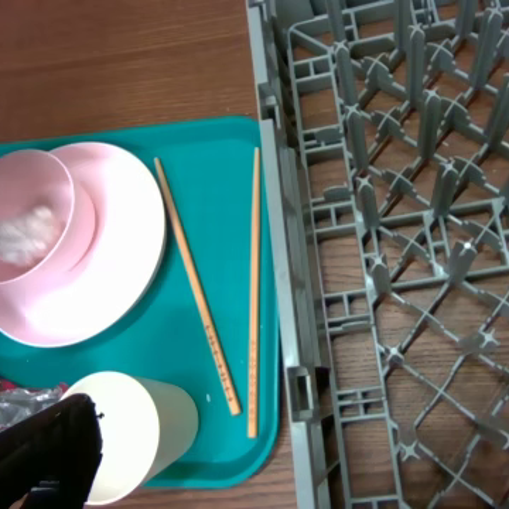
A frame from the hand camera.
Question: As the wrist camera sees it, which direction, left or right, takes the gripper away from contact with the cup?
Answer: right

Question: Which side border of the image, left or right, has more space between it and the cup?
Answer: right

